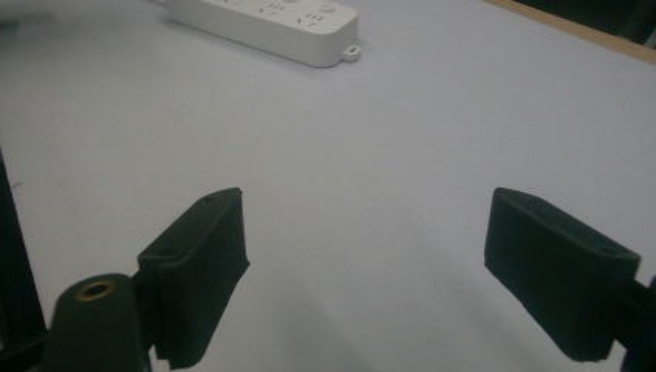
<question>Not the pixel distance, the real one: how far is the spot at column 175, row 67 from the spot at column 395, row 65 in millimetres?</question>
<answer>about 195 millimeters</answer>
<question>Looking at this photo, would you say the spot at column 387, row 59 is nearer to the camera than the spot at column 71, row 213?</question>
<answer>no</answer>
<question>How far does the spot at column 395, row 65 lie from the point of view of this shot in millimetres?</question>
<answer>about 303 millimeters</answer>
